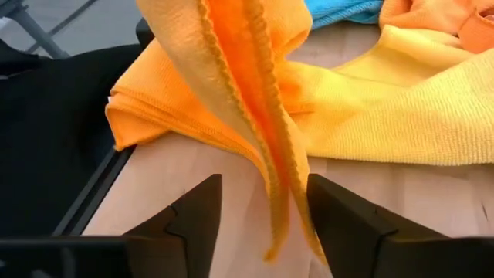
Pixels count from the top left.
- On which side, left or right, of the fingers is the towel seen at (451,16)?
- right
- What's the horizontal offset of the cloth seen at (405,113) from the tool tip in this view?
- 9.3 centimetres to the right
- How much more forward travel do the fingers need to be level with the cloth seen at (405,113)?
- 6.1 centimetres
- How far must the jaws travel forward to reach the level of the towel seen at (451,16)?
- 15.7 centimetres
